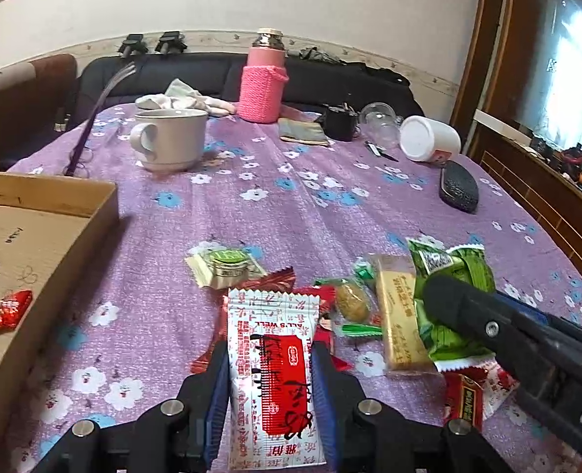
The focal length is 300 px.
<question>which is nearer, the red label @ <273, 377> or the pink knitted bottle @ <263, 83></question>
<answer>In the depth comparison of the red label @ <273, 377> and the pink knitted bottle @ <263, 83>, the closer one is the red label.</answer>
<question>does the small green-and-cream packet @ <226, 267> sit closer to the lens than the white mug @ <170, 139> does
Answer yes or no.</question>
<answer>Yes</answer>
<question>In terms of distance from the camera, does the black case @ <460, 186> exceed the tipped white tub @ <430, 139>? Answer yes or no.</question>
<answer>No</answer>
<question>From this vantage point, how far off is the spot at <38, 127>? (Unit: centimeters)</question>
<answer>The camera is separated from the spot at <38, 127> by 106.0 cm.</answer>
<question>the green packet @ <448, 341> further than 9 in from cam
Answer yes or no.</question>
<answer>No</answer>
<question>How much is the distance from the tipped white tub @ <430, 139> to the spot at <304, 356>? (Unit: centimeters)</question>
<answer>Taking depth into account, the tipped white tub @ <430, 139> and the spot at <304, 356> are 49.6 cm apart.</answer>
